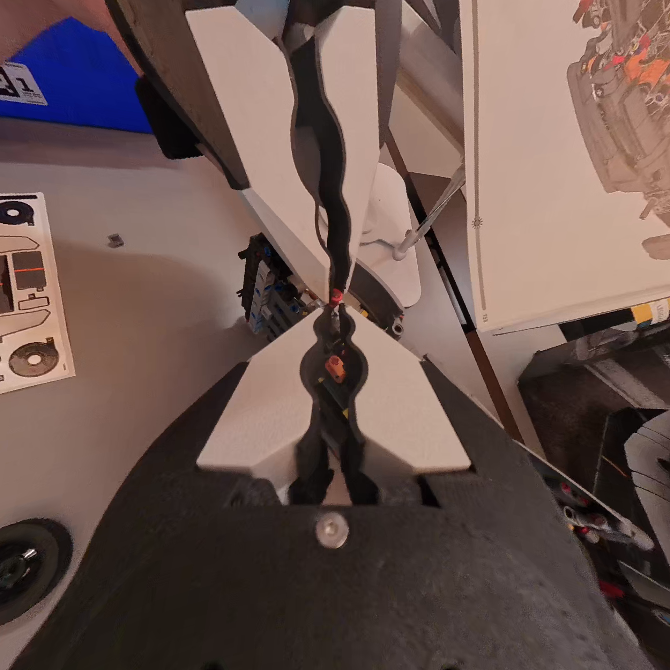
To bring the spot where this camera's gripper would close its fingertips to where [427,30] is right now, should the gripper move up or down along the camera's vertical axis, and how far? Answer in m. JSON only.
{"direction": "up", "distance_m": 0.154}

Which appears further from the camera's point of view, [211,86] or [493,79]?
[493,79]

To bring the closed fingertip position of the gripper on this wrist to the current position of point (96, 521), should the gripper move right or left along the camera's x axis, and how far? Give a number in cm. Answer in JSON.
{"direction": "left", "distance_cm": 14.4}

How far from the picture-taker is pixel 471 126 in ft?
0.443

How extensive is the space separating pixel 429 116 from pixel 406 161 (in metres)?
0.273

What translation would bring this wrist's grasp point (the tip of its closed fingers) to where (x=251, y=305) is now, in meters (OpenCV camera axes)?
(-0.059, -0.006, 0.045)

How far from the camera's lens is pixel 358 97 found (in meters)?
0.103

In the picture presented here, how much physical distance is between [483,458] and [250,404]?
6.0 cm

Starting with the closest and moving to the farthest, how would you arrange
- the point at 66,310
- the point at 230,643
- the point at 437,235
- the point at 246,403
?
the point at 230,643 → the point at 246,403 → the point at 66,310 → the point at 437,235

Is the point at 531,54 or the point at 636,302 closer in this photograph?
the point at 531,54

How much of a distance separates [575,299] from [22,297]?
1.201 ft

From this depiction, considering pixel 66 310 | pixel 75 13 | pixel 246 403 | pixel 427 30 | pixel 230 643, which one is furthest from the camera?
pixel 66 310

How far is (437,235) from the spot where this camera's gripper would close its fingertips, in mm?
298

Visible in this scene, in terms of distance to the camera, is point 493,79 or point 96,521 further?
point 96,521

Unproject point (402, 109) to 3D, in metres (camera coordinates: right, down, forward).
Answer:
(0.117, -0.387, 0.483)

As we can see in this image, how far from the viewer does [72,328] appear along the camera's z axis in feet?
0.663

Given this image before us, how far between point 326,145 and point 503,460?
12.3 centimetres

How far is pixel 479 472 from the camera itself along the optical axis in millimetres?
62

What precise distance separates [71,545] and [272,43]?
25.6cm

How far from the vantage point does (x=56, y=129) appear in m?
0.254

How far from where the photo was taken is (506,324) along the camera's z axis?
0.176 meters

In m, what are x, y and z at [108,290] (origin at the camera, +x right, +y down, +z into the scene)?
(-0.177, -0.034, 0.219)

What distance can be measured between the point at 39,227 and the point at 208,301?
0.442 ft

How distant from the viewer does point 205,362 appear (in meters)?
0.225

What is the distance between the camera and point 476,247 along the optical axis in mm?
161

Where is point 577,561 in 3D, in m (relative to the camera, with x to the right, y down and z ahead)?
(0.042, 0.039, 0.049)

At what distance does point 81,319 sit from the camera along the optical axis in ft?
0.676
